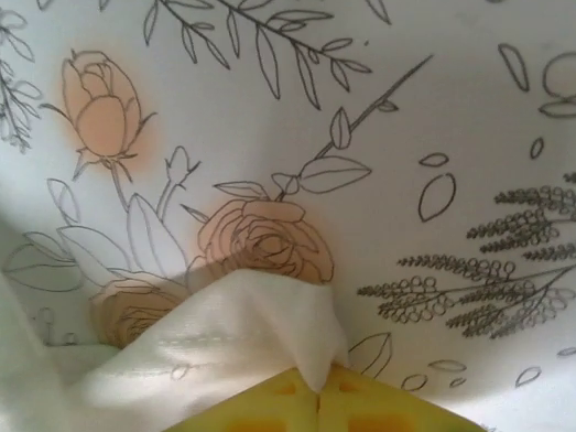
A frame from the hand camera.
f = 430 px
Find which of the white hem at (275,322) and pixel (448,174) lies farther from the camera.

Ranking the white hem at (275,322) and pixel (448,174) by depth, the farther comes out as the white hem at (275,322).

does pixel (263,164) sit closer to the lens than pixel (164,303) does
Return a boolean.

true

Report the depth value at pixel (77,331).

The estimated depth of pixel (77,331) from the camera is 4.4 inches.

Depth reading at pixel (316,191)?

Looking through the camera, pixel (316,191) is about 2.8 inches away.

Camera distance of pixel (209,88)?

From the viewpoint of this photo, pixel (209,88) is 2.7 inches away.

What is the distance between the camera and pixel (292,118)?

The distance between the lens and pixel (292,118) is 2.7 inches.

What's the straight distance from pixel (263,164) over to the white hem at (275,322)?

A straight line from pixel (263,164) to the white hem at (275,322) would be 1.2 inches long.

